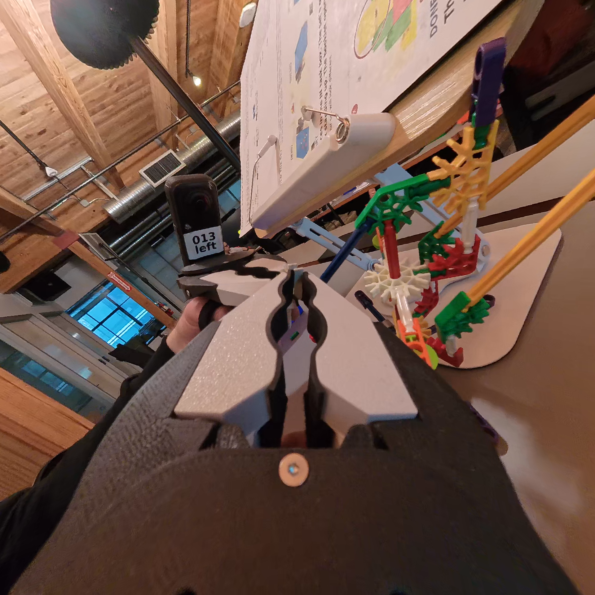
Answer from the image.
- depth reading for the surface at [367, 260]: 34.7cm.
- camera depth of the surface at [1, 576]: 24.4cm.
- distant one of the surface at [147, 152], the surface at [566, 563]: The surface at [147, 152].
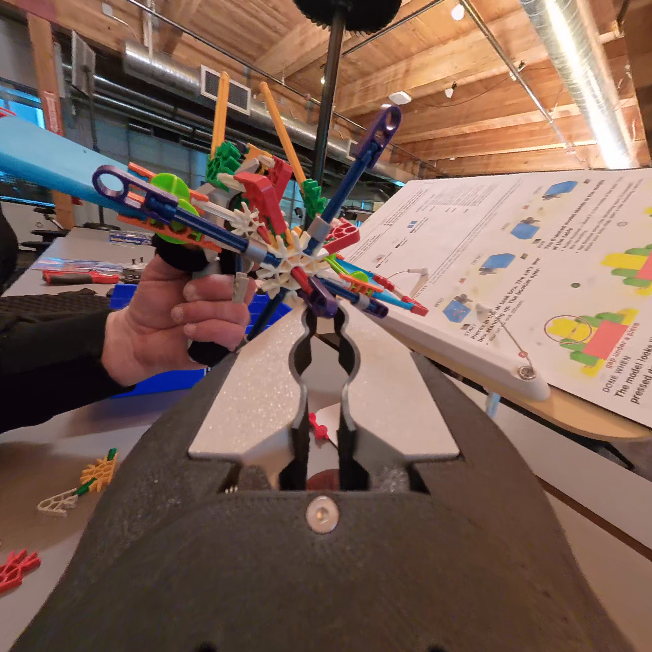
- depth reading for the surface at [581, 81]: 229.6cm.
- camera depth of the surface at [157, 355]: 24.7cm.
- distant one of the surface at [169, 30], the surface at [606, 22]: The surface at [169, 30].
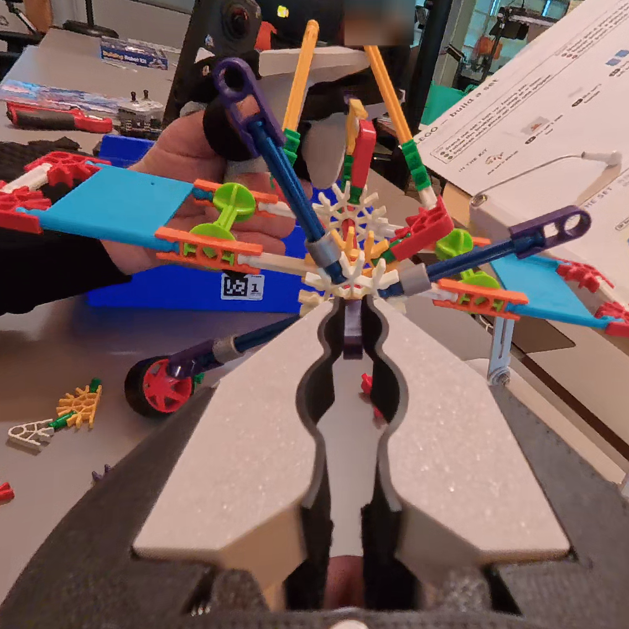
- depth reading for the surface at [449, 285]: 14.6cm.
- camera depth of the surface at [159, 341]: 40.5cm.
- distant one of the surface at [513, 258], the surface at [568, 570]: The surface at [513, 258].
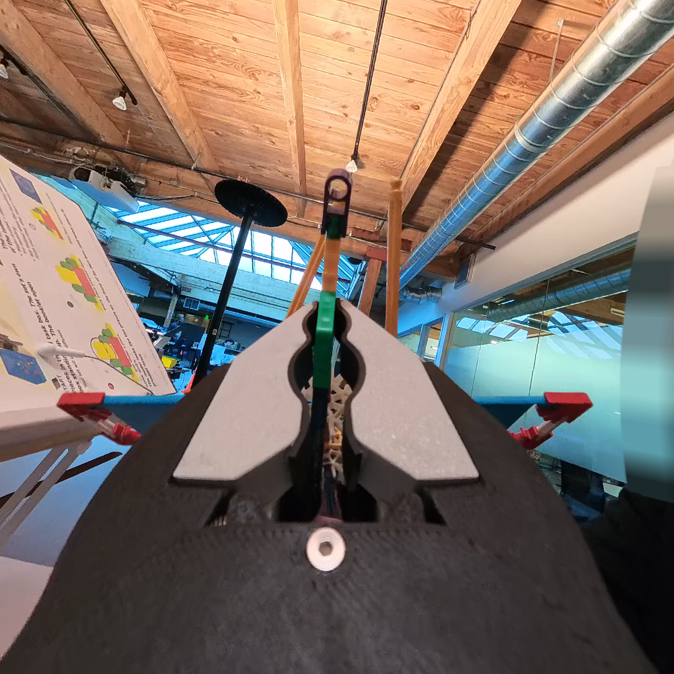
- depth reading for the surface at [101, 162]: 413.6cm.
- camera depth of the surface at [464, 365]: 388.7cm.
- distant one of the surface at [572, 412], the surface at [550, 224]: The surface at [550, 224].
